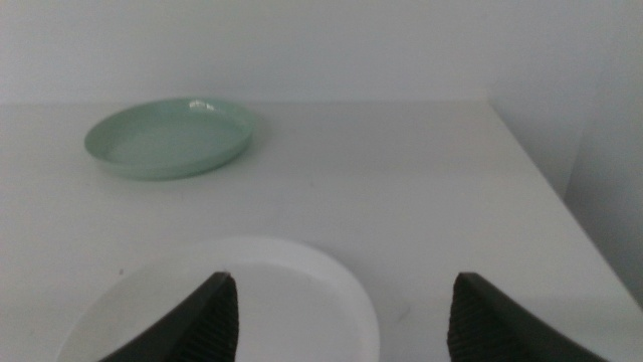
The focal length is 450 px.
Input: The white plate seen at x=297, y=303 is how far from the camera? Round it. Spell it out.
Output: Twelve inches
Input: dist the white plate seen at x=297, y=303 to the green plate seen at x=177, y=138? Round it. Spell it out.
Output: Twelve inches
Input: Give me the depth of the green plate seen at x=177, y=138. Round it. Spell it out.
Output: Twenty-one inches
